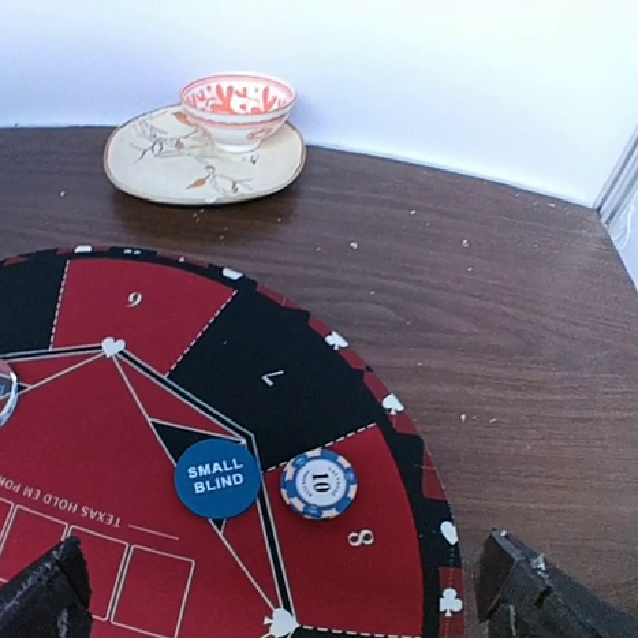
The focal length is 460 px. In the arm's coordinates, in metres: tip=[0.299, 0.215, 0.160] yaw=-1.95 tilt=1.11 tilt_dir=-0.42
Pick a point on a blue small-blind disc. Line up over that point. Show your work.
Blue small-blind disc: pixel (216, 474)
Spot straight below the gripper: (267, 614)
Offset right in the picture ≈ -0.030 m
Offset up in the picture ≈ 0.077 m
Picture right, in the arm's axes = (cos(yaw), sin(yaw)) = (cos(-1.95), sin(-1.95)) = (-0.370, -0.929)
Picture up, in the arm's axes = (-sin(yaw), cos(yaw)) = (0.929, -0.370)
Move = offset right × picture right + offset up × picture up = -0.030 × (-0.370, -0.929) + 0.077 × (0.929, -0.370) = (0.083, -0.001) m
Goal = tip + move = (0.299, 0.215) + (0.083, -0.001) = (0.382, 0.214) m
Length of the move = √(0.083² + (-0.001)²) = 0.083 m
Already lined up (within 0.02 m)? 0.083 ≥ 0.02, so no
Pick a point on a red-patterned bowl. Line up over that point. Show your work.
Red-patterned bowl: pixel (238, 123)
Spot straight below the gripper: (267, 614)
Offset right in the picture ≈ -0.032 m
Offset up in the picture ≈ 0.369 m
Picture right, in the arm's axes = (cos(yaw), sin(yaw)) = (cos(-1.95), sin(-1.95)) = (-0.370, -0.929)
Picture up, in the arm's axes = (-sin(yaw), cos(yaw)) = (0.929, -0.370)
Move = offset right × picture right + offset up × picture up = -0.032 × (-0.370, -0.929) + 0.369 × (0.929, -0.370) = (0.355, -0.107) m
Goal = tip + move = (0.299, 0.215) + (0.355, -0.107) = (0.654, 0.108) m
Length of the move = √(0.355² + (-0.107)²) = 0.371 m
Already lined up (within 0.02 m)? 0.371 ≥ 0.02, so no
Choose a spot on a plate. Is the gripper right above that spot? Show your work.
Plate: pixel (159, 157)
Spot straight below the gripper: (267, 614)
Offset right in the picture ≈ -0.113 m
Offset up in the picture ≈ 0.389 m
Picture right, in the arm's axes = (cos(yaw), sin(yaw)) = (cos(-1.95), sin(-1.95)) = (-0.370, -0.929)
Picture up, in the arm's axes = (-sin(yaw), cos(yaw)) = (0.929, -0.370)
Move = offset right × picture right + offset up × picture up = -0.113 × (-0.370, -0.929) + 0.389 × (0.929, -0.370) = (0.403, -0.039) m
Goal = tip + move = (0.299, 0.215) + (0.403, -0.039) = (0.702, 0.176) m
Length of the move = √(0.403² + (-0.039)²) = 0.405 m
Lined up (within 0.02 m)? 0.405 ≥ 0.02, so no
